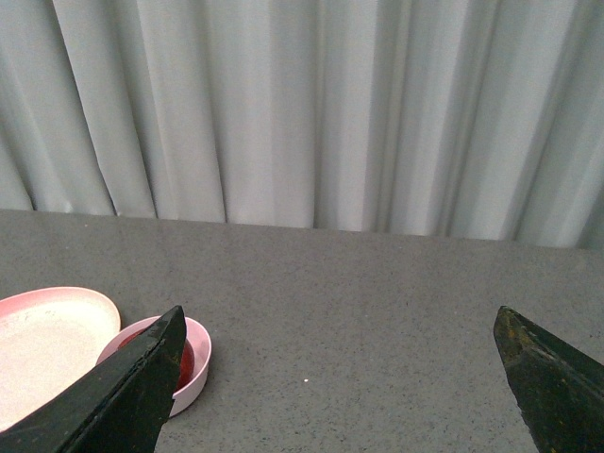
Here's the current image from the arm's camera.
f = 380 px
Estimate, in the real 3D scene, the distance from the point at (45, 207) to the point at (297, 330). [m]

0.636

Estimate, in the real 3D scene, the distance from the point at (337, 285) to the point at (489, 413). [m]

0.257

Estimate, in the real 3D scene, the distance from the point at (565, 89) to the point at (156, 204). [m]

0.753

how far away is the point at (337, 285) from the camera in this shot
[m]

0.573

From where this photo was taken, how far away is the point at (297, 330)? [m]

0.491

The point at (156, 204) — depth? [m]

0.758

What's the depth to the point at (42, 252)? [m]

0.656

